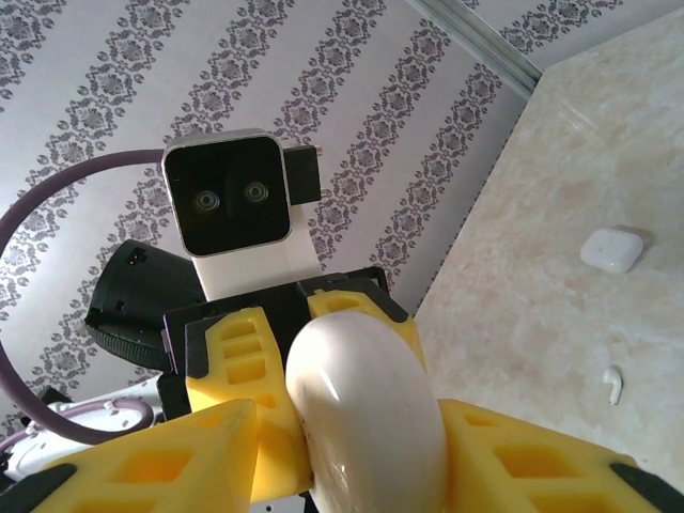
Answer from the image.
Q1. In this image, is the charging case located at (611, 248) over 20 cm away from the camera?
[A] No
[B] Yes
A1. B

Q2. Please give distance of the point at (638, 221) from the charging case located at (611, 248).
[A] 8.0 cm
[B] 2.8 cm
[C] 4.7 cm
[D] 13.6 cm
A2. C

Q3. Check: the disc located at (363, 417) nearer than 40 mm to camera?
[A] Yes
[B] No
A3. B

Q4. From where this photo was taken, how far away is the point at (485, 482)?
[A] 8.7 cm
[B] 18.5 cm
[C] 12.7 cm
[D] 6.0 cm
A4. D

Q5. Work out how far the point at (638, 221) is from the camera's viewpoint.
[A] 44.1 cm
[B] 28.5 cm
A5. A

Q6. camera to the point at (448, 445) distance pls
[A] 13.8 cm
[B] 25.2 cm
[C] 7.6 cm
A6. C

